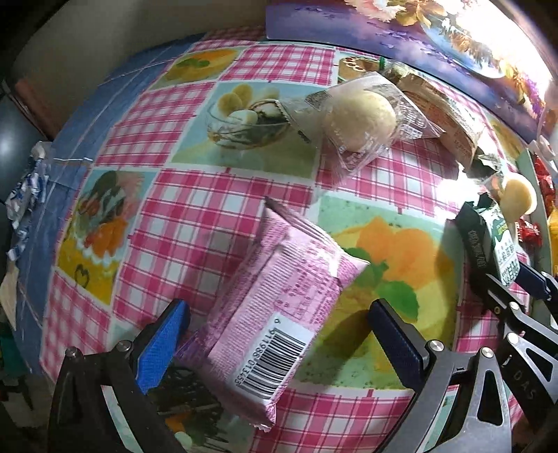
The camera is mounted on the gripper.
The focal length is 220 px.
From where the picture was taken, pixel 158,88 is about 21.0 cm away.
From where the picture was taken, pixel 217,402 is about 10.3 cm away.
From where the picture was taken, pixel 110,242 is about 14.5 cm away.
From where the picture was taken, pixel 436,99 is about 11.4 cm away.
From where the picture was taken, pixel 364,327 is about 11.5 cm away.
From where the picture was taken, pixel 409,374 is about 6.2 cm away.
